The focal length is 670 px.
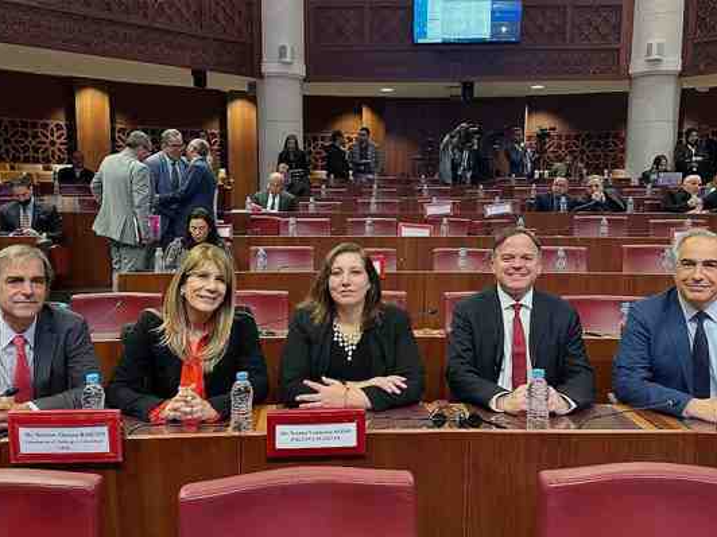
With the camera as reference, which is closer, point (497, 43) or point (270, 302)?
point (270, 302)

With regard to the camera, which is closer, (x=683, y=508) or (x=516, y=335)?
(x=683, y=508)

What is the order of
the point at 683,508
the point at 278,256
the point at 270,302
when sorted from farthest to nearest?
1. the point at 278,256
2. the point at 270,302
3. the point at 683,508

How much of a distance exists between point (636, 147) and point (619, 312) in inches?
383

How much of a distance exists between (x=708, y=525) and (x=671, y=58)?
1210 centimetres

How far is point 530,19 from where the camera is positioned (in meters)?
12.4

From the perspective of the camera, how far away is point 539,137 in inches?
551

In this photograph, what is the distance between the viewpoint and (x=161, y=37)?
416 inches

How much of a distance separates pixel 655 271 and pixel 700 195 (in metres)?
3.10

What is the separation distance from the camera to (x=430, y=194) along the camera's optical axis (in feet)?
31.7

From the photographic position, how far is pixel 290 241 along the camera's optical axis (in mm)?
5421

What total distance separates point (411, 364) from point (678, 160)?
393 inches

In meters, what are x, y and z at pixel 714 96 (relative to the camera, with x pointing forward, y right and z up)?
(14.39, 7.64, 3.70)

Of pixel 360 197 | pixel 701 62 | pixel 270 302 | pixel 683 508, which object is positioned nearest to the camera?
pixel 683 508

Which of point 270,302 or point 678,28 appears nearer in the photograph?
point 270,302

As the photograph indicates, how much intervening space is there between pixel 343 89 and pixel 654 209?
826 centimetres

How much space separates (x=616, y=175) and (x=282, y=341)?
10512 mm

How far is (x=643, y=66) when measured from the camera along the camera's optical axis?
11.7 meters

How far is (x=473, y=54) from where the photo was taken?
495 inches

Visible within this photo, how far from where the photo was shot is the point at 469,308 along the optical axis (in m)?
2.46

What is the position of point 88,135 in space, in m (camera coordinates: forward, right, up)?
(13.39, -5.40, 2.67)

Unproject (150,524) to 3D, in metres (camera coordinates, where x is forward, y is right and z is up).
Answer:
(1.68, -0.52, -0.64)

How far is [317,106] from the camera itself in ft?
53.2
